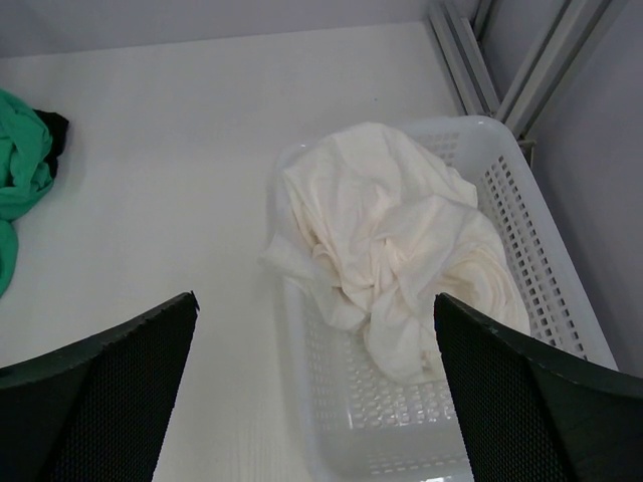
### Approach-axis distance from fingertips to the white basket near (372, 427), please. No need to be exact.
about 0.03m

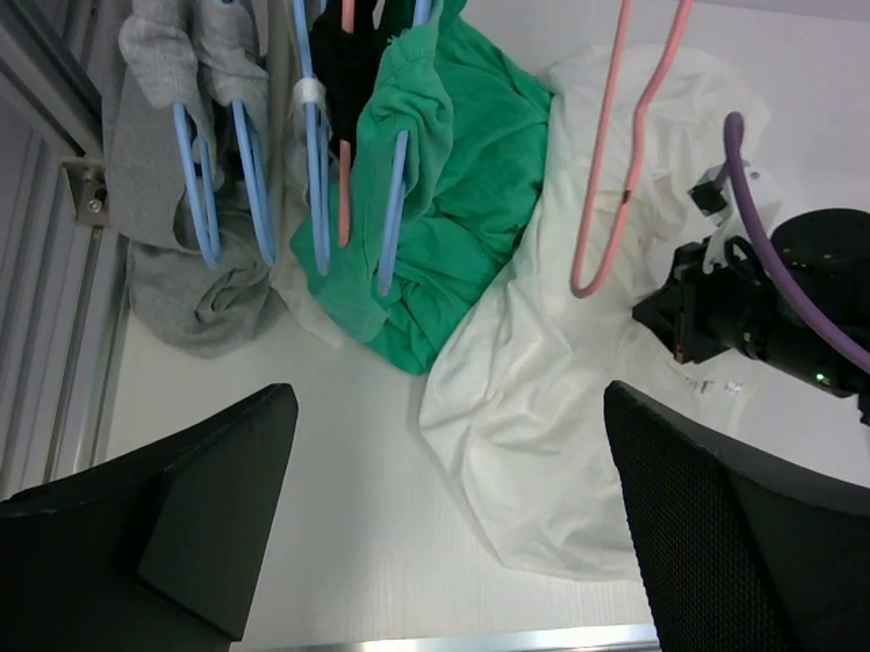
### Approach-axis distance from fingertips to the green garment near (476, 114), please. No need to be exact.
about 0.39m

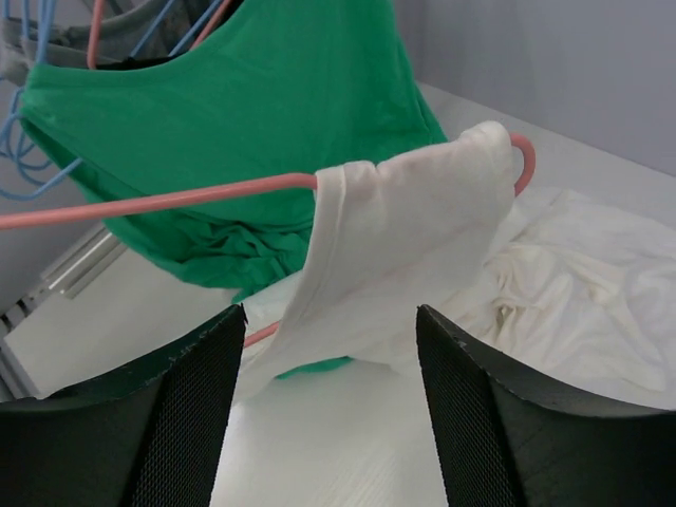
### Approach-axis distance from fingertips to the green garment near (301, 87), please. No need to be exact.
about 0.28m

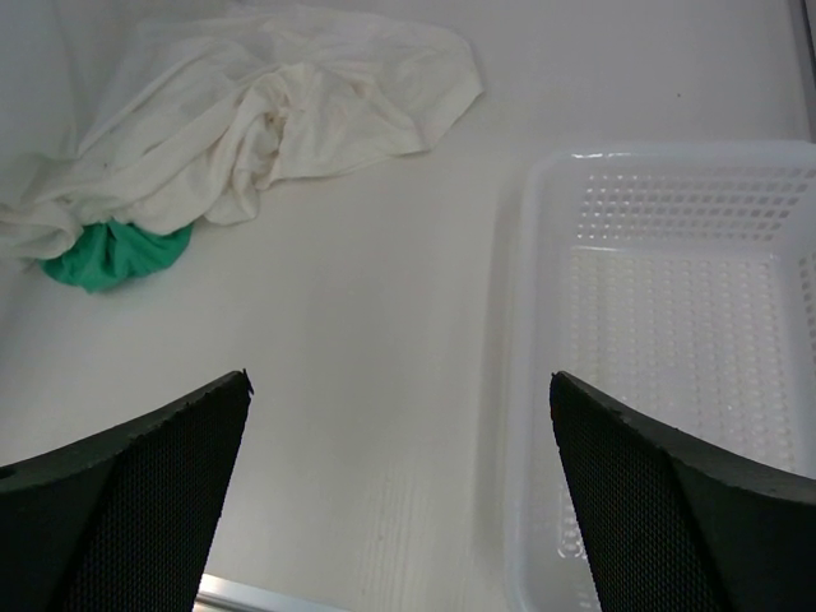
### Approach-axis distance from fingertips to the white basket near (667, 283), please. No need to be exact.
about 0.23m

